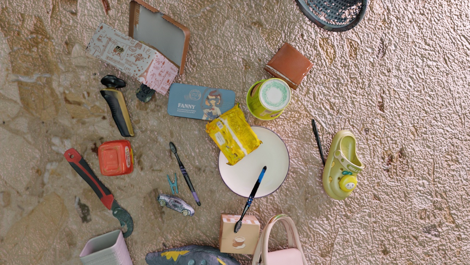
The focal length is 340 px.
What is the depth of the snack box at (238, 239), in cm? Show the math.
Edge pixels: (219, 234), (259, 234)
Real span ≈ 10.2 cm
Span in the image = 259 − 219 = 40 px
Distance from the camera = focal length × real span ÷ span in the image = 340 × 10.2 ÷ 40 = 86.7 cm
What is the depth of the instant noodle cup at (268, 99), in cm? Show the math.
Edge pixels: (246, 98), (291, 98)
Real span ≈ 11.5 cm
Span in the image = 291 − 246 = 45 px
Distance from the camera = focal length × real span ÷ span in the image = 340 × 11.5 ÷ 45 = 86.9 cm
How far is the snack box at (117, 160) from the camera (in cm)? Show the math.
Edge pixels: (116, 140), (116, 175)
Real span ≈ 8.9 cm
Span in the image = 175 − 140 = 35 px
Distance from the camera = focal length × real span ÷ span in the image = 340 × 8.9 ÷ 35 = 86.5 cm
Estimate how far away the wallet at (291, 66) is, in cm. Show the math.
Edge pixels: (274, 54), (305, 76)
Real span ≈ 9.8 cm
Span in the image = √((305 − 274)² + (76 − 54)²) = 38 px
Distance from the camera = focal length × real span ÷ span in the image = 340 × 9.8 ÷ 38 = 87.7 cm
